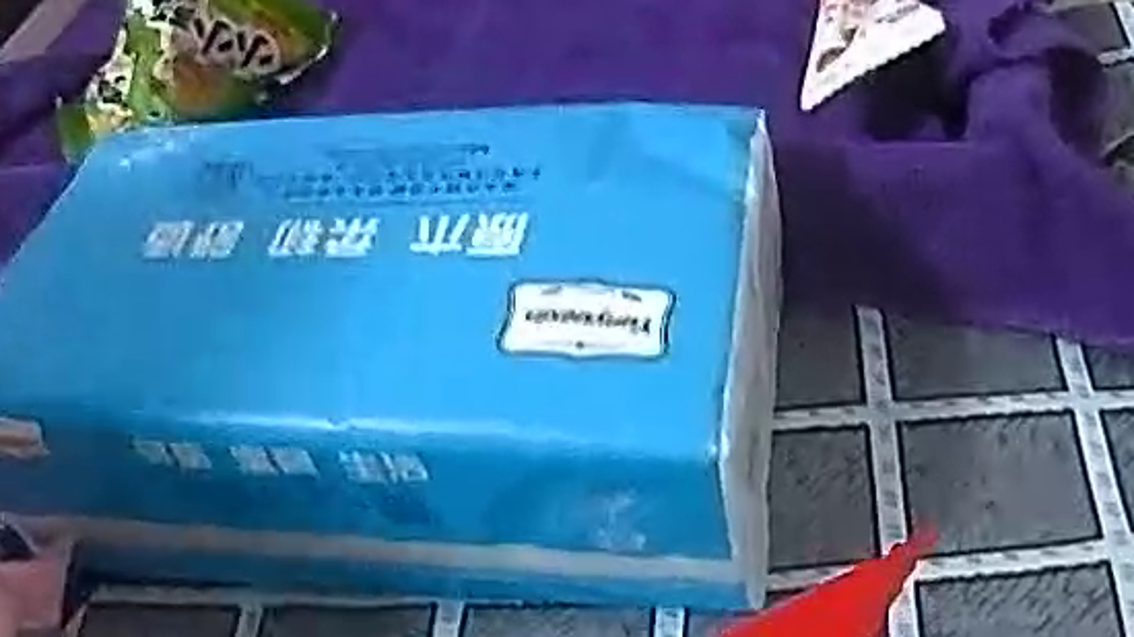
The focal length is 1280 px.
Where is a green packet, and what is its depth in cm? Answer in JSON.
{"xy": [219, 34], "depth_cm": 32.9}
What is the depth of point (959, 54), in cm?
28.5
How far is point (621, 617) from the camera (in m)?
0.232
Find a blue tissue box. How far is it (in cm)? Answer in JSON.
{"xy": [312, 349], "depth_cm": 20.8}
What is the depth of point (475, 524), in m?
0.213
